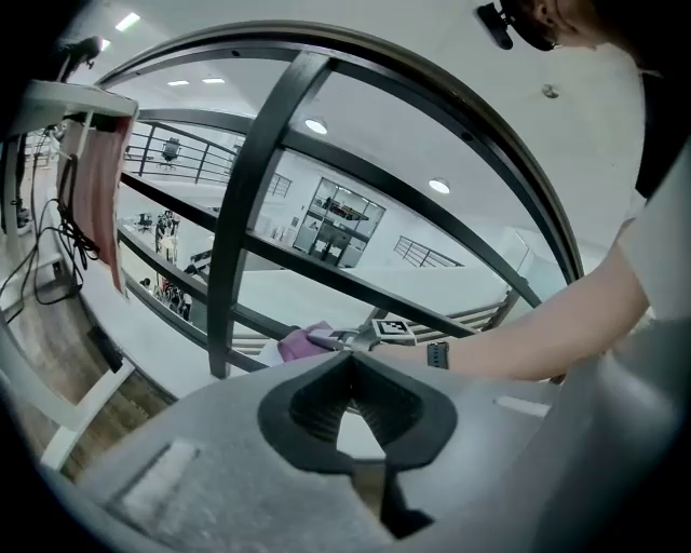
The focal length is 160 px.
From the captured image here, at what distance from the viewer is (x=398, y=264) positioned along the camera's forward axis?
21.421ft

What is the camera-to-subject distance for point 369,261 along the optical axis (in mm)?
7938

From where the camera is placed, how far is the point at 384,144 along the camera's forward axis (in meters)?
4.147

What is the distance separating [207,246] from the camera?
356.6 centimetres

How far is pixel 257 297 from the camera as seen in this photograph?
79.94 inches

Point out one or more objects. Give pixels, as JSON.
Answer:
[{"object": "cloth", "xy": [301, 345]}, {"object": "top rail", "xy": [455, 109]}]

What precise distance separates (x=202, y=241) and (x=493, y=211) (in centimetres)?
700.3

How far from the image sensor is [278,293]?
2.008m

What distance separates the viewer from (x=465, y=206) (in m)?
3.722

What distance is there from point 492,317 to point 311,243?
24.207 ft

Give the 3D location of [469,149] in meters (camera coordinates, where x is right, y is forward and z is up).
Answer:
(2.711, 2.623, 2.771)

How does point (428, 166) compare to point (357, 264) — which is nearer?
point (428, 166)

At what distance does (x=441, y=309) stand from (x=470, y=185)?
149.41 inches

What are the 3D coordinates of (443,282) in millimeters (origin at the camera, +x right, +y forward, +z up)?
(1241, 1954, -121)

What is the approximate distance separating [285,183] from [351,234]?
12.437ft

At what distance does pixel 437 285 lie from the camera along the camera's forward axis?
1.967 m

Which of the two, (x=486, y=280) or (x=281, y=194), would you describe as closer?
(x=486, y=280)

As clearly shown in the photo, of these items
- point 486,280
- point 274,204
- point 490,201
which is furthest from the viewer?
point 274,204
